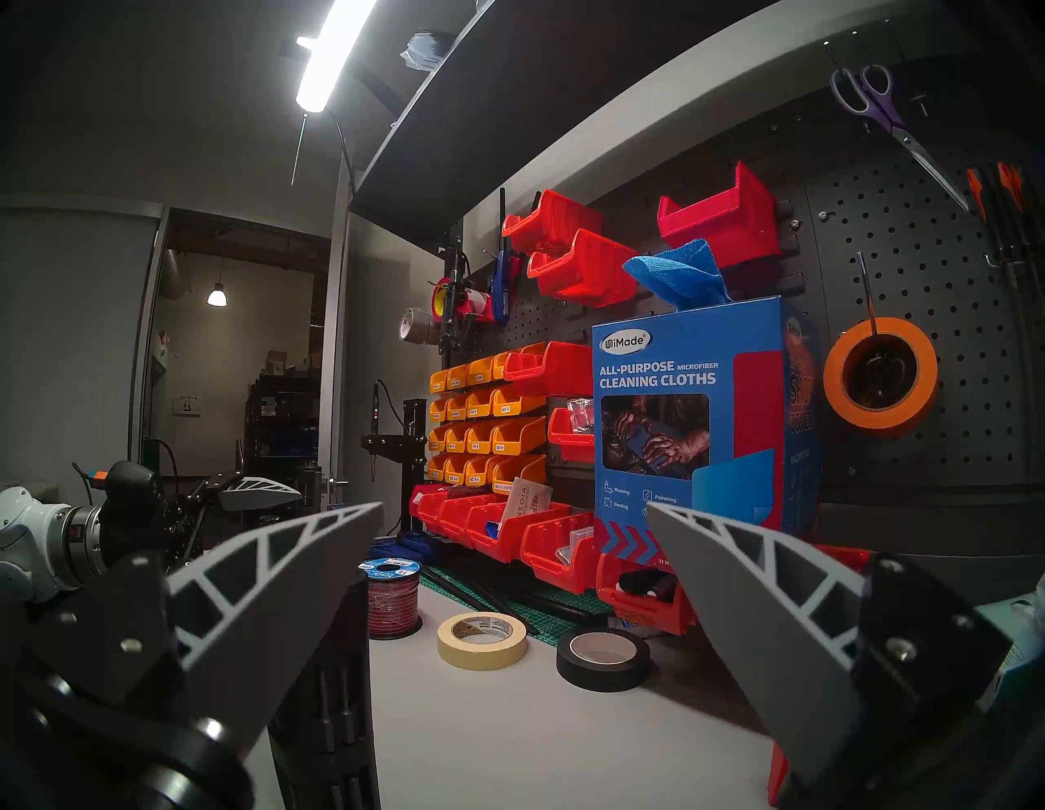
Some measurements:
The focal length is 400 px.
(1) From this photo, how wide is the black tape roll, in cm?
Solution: Approximately 10.6 cm
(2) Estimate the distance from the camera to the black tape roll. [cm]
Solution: Approximately 42.5 cm
